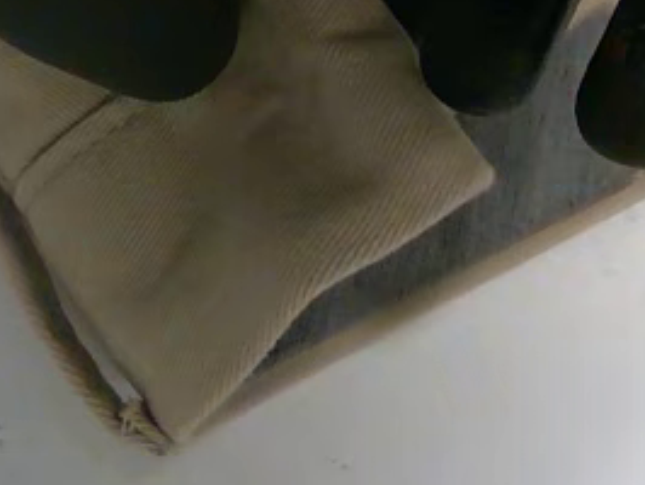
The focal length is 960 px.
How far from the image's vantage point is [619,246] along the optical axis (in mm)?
192

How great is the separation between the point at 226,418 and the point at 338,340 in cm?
2.3

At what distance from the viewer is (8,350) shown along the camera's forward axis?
13.9cm

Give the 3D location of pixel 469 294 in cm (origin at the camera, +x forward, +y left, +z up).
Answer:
(17.4, -2.6, -0.9)

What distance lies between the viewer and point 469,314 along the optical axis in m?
0.172

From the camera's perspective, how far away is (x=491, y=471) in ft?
0.545

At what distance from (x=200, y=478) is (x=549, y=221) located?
8.4 cm

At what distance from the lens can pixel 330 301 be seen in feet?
0.529

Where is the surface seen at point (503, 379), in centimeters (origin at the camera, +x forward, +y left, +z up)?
(17.2, -3.2, -2.4)

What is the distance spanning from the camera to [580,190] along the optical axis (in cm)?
19.2

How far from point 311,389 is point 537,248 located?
0.055 m

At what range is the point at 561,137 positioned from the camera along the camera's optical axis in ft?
0.637

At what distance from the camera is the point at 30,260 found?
0.141m

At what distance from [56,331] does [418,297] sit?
6.2 cm

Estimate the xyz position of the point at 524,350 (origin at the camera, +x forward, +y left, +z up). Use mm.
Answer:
(175, -37, -19)

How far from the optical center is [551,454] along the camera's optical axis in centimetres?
17.2
